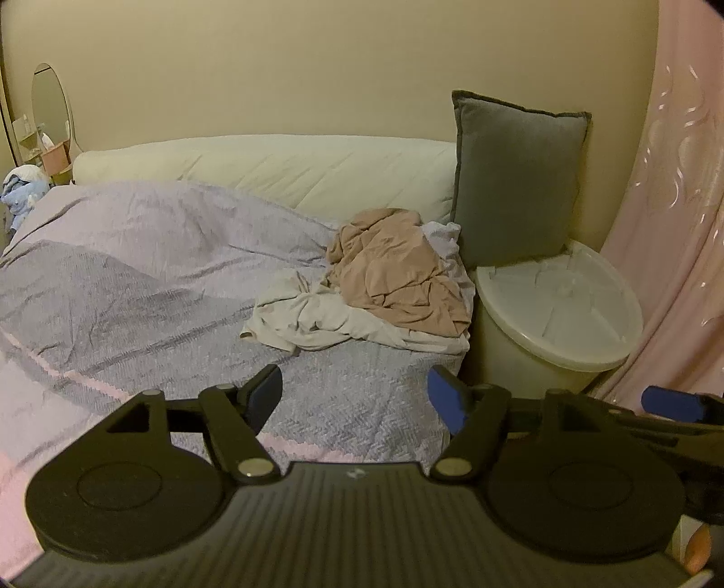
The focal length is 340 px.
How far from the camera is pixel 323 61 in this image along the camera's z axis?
73.5 centimetres

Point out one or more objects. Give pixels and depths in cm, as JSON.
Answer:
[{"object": "cream garment", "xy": [308, 317], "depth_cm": 61.7}, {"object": "crumpled tan garment", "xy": [398, 272], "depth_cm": 64.6}, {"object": "bed", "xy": [136, 290], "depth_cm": 64.9}]

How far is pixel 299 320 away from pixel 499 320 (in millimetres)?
413

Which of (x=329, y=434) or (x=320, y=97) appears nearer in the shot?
(x=329, y=434)

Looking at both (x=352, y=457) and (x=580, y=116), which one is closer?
(x=352, y=457)

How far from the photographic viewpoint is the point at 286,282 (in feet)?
2.26

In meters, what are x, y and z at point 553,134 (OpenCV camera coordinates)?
(0.448, -0.356, 0.615)

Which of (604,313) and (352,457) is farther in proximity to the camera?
(604,313)

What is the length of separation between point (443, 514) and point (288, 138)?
92.8 cm

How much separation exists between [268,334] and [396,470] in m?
0.58

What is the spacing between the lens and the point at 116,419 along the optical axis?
6.8 centimetres

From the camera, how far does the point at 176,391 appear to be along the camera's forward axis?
539 mm

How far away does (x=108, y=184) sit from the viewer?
0.76 meters

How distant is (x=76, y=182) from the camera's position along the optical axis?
0.98 metres

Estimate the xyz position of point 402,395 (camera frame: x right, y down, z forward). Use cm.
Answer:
(7.0, 16.3, 50.4)

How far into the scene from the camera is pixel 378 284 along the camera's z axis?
0.63 meters

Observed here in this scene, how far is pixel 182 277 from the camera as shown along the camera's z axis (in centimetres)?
70.9

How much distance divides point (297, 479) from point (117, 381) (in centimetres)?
69.3
